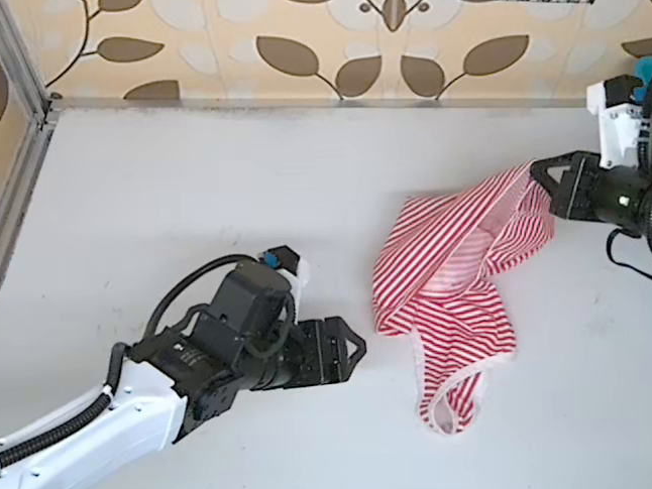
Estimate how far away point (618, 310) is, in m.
0.981
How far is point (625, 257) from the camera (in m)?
0.718
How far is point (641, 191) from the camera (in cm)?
68.5
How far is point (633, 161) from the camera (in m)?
0.730
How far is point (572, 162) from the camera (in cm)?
71.3
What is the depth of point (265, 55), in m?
1.192
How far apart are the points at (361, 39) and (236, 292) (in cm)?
60.7
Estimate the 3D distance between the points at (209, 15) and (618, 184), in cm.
68.3
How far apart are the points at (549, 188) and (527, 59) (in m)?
0.461
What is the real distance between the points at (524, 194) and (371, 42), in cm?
45.0
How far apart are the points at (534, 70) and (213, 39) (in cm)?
52.1
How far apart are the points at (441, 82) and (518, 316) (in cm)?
43.3
